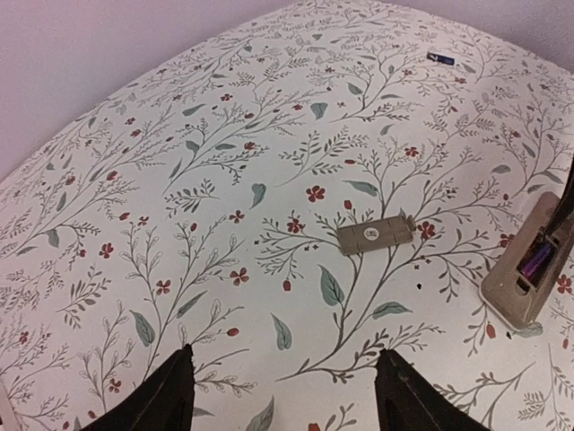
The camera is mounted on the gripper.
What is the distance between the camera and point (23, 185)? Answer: about 34.4 cm
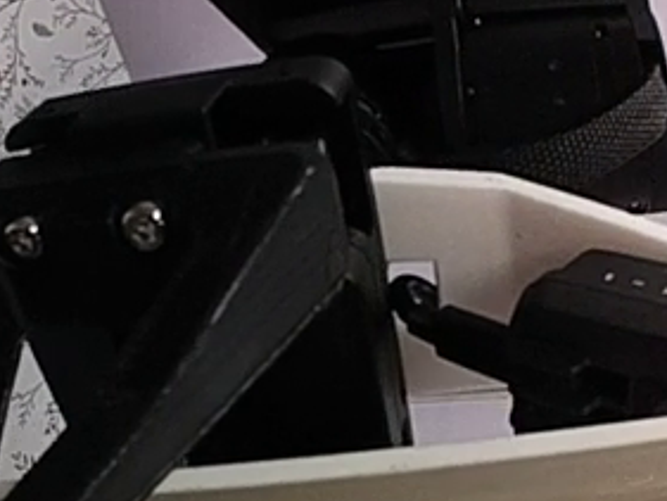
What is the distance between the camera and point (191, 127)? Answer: about 12.5 cm
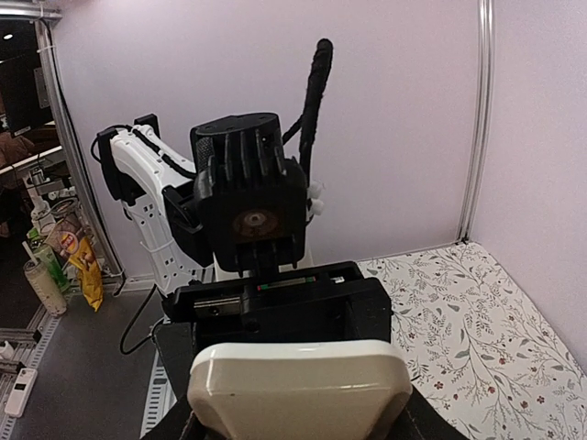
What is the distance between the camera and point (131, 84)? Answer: about 57.0 cm
